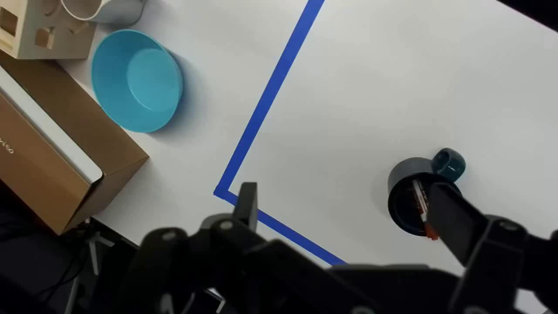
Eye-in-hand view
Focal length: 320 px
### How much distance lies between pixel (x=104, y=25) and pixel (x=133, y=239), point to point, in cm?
approx. 47.8 centimetres

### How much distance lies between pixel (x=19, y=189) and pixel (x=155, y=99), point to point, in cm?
approx. 30.9 centimetres

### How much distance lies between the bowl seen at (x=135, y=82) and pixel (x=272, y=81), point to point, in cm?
approx. 28.1 centimetres

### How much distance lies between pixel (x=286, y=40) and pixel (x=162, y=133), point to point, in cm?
approx. 31.6 centimetres

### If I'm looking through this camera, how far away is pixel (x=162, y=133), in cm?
approx. 65.6 centimetres

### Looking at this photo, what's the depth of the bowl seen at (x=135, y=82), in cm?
approx. 63.1 centimetres

